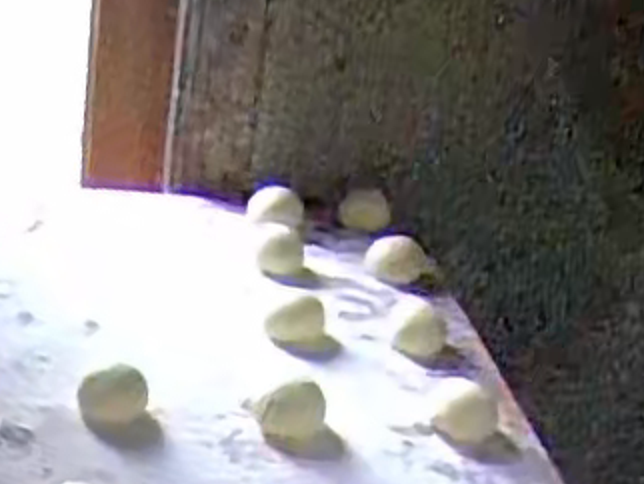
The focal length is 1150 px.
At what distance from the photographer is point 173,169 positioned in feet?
2.823

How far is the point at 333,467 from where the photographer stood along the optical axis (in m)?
0.498

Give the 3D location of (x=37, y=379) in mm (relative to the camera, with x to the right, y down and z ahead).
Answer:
(-133, 64, 531)

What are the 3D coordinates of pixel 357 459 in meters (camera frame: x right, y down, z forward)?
(0.016, 0.096, 0.509)

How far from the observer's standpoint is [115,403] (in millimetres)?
510

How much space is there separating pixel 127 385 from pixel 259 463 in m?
0.072

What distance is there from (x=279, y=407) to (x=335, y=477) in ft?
0.141

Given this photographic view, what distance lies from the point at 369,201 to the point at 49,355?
0.330 m

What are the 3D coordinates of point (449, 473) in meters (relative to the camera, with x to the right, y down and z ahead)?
(0.056, 0.102, 0.507)

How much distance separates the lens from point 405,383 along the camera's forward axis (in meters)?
0.577

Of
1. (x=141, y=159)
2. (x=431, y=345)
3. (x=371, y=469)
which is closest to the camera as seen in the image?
(x=371, y=469)

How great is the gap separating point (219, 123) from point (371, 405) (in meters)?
0.297

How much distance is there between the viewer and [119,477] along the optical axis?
0.475m

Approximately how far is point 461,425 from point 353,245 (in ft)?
0.671

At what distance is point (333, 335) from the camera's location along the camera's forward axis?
2.022ft

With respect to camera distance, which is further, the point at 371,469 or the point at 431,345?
the point at 431,345

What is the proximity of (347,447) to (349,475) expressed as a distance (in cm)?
2.0

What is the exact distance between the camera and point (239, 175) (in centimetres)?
85.0

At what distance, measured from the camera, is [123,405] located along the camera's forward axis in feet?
1.679

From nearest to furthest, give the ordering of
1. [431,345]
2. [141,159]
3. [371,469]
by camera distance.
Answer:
1. [371,469]
2. [431,345]
3. [141,159]

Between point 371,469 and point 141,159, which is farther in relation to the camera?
point 141,159

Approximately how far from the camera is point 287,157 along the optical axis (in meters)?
0.804
